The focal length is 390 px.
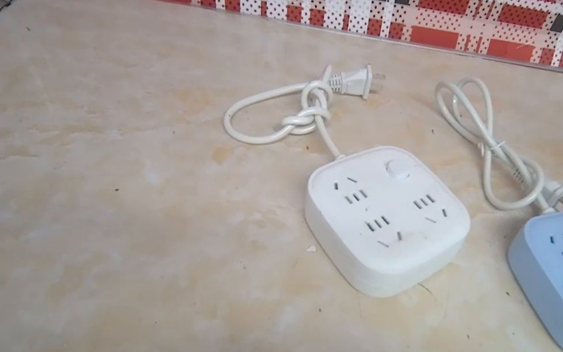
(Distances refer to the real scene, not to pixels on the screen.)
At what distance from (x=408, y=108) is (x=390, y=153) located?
0.120 metres

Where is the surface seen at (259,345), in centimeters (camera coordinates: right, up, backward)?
(-1.1, -9.1, -21.8)

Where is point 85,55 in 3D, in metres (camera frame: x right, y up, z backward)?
(-0.177, 0.102, -0.419)

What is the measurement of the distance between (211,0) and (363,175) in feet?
1.247

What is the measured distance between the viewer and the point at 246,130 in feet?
1.155

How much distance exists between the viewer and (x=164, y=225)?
0.914 feet

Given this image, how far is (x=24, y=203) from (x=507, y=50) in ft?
1.929

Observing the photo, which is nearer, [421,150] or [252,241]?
[252,241]

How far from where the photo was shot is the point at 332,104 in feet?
1.278

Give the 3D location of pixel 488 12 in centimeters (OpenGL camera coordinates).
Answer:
(28.6, 20.9, -51.7)

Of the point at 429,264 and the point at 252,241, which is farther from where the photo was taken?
the point at 252,241

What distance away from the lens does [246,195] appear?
0.299 m

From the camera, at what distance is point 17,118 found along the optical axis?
349mm

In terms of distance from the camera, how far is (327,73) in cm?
36.6

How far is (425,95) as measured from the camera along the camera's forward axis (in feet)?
1.358

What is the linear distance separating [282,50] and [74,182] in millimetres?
251

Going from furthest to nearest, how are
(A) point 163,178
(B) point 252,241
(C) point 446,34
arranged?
(C) point 446,34, (A) point 163,178, (B) point 252,241

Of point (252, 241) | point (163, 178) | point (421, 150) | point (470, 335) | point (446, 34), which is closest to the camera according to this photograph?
point (470, 335)

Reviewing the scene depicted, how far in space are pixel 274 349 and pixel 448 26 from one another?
1.615 feet

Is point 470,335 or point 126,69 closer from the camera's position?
point 470,335

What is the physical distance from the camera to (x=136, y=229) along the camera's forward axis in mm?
275

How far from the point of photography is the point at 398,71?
0.447 m

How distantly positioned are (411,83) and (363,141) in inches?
4.95
